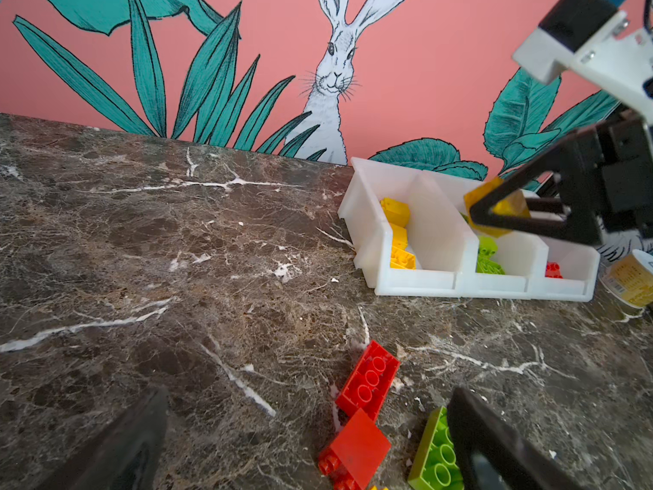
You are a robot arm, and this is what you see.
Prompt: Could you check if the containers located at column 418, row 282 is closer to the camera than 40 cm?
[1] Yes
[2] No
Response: [1]

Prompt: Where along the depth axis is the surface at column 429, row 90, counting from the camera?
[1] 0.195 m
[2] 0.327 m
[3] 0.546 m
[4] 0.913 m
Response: [3]

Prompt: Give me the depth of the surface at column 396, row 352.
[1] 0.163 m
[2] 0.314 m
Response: [2]

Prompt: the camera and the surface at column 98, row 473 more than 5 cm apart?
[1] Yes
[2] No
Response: [1]

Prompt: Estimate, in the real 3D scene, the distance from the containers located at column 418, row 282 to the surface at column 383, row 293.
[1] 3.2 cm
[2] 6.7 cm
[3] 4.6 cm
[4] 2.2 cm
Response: [3]

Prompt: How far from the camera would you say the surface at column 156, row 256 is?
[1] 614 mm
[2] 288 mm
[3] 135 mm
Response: [2]

